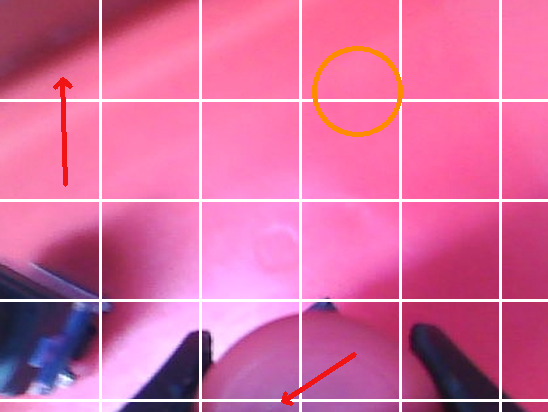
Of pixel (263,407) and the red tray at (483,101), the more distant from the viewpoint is the red tray at (483,101).
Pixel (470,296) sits 0.193 m from the camera.
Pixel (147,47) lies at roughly 0.230 m from the camera.
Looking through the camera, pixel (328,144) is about 0.211 m away.
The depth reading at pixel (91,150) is 0.225 m.
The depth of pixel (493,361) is 0.189 m.
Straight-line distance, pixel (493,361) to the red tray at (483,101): 0.082 m.
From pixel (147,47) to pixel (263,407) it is 0.171 m.
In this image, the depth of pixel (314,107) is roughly 0.214 m.
